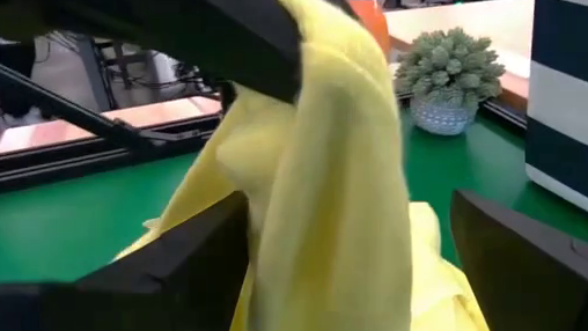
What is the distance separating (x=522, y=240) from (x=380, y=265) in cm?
2.9

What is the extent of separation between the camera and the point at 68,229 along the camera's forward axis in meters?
0.417

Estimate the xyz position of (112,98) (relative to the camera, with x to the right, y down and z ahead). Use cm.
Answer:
(-85.0, -31.6, 180.1)

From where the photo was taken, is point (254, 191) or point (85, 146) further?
point (85, 146)

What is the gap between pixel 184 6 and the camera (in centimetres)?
6.0

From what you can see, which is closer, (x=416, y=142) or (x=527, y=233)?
(x=527, y=233)

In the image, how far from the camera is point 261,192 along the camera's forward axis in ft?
0.281

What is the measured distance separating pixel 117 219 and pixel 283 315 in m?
0.391

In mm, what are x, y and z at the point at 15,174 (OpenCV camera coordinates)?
(-342, 10, 480)

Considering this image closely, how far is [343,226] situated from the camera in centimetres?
7.3

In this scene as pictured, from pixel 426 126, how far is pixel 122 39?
499 mm

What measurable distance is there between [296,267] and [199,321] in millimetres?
21

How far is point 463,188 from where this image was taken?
1.437ft

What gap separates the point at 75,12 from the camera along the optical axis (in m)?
0.081

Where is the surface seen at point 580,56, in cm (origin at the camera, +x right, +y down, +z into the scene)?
(24.7, -9.4, 30.3)

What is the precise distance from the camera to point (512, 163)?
1.547 ft

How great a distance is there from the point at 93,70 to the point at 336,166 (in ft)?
6.232

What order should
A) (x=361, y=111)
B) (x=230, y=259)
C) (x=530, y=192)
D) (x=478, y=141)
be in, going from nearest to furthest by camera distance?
(x=361, y=111) → (x=230, y=259) → (x=530, y=192) → (x=478, y=141)

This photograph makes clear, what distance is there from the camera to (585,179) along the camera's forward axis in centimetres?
36.2

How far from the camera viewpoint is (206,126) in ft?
1.811

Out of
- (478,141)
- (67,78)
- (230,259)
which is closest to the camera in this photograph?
(230,259)

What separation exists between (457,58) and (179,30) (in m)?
0.479

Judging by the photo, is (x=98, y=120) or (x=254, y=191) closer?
(x=254, y=191)
